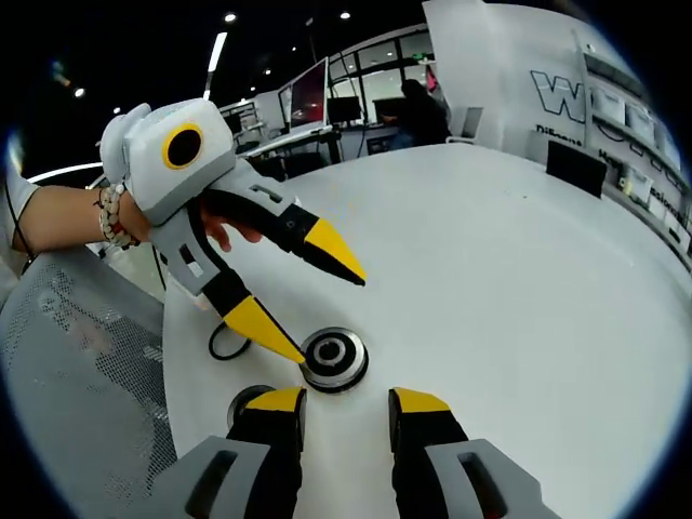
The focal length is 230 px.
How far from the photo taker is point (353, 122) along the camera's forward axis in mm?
2376

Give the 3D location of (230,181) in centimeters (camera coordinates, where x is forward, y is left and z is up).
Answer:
(13.4, 8.1, 6.6)

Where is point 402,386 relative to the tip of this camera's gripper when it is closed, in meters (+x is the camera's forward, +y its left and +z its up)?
(0.001, -0.029, -0.006)

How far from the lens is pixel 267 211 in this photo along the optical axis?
0.136 meters

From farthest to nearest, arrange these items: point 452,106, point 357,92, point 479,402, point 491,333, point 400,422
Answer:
point 357,92 > point 452,106 > point 491,333 > point 479,402 > point 400,422

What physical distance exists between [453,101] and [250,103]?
15.470 feet

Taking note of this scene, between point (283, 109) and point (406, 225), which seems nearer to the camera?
point (406, 225)

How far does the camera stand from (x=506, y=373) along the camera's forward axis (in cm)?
11.5

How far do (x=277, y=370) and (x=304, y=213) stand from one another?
0.357 feet

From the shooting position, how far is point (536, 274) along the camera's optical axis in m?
0.177

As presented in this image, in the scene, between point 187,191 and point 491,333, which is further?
point 491,333

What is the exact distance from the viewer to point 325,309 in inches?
7.29

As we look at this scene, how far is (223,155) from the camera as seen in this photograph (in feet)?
0.369

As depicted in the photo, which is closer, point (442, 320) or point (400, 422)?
point (400, 422)

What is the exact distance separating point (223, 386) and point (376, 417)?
0.365 feet

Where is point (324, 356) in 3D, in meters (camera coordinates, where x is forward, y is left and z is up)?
(0.130, 0.014, -0.048)

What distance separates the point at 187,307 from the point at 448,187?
1.470 feet

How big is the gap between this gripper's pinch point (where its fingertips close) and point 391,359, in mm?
31

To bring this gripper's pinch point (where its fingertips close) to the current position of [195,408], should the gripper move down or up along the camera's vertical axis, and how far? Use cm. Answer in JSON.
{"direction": "down", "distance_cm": 3.7}

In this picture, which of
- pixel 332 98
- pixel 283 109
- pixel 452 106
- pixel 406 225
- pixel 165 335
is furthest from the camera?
pixel 283 109

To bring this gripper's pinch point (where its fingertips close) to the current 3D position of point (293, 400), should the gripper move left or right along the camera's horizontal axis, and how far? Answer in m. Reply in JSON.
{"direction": "left", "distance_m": 0.028}

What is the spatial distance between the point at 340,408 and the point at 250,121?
231.21 inches

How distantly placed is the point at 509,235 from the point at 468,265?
101 mm

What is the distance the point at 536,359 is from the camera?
4.52 inches

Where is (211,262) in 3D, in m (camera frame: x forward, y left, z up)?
(0.115, 0.079, 0.008)

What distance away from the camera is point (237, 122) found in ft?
8.600

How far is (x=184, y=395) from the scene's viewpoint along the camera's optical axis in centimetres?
12.9
